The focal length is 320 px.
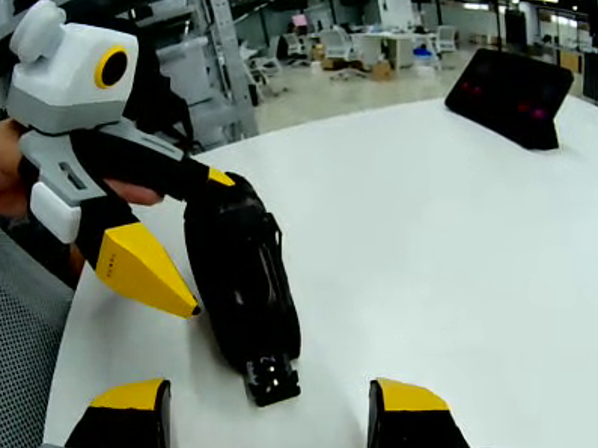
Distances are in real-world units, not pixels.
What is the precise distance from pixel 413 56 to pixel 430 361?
517.5cm

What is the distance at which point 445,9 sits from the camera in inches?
173.31

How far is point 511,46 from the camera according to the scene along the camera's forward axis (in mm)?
3997

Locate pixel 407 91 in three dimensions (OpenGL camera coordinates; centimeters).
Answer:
(129.1, 153.2, -334.9)

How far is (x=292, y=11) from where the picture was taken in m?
4.936

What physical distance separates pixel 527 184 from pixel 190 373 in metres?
0.359

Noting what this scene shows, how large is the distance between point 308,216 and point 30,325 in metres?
0.269

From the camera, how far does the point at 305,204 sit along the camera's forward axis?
1.012 ft

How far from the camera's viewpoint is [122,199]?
13.5 cm

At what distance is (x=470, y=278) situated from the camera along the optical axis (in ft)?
0.652

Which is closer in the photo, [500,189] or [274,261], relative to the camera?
[274,261]

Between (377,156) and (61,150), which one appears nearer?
(61,150)

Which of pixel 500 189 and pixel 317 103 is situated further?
pixel 317 103

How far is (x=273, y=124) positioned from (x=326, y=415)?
119.39 inches

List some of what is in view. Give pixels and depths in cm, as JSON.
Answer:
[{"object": "tape measure", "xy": [241, 284], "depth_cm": 14.3}]

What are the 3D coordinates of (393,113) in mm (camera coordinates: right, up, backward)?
(169, 190, -518)

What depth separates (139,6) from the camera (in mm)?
1006

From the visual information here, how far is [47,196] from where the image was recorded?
0.109 metres
